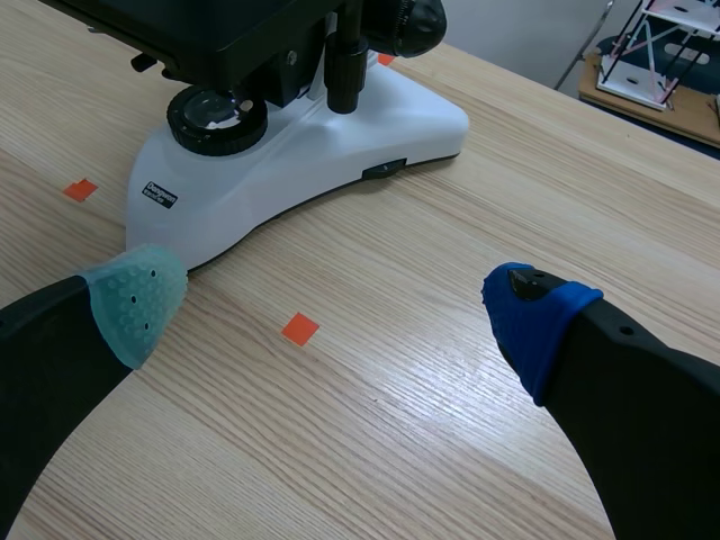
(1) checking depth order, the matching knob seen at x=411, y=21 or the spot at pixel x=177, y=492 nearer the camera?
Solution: spot at pixel x=177, y=492
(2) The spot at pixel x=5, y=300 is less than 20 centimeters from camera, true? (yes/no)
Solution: no
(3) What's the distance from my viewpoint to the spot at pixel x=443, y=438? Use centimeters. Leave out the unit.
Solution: 28.2
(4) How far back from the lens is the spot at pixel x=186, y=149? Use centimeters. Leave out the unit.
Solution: 28.8
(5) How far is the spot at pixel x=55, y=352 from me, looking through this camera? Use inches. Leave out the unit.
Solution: 3.3
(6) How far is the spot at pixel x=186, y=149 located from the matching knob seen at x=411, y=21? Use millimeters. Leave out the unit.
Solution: 175
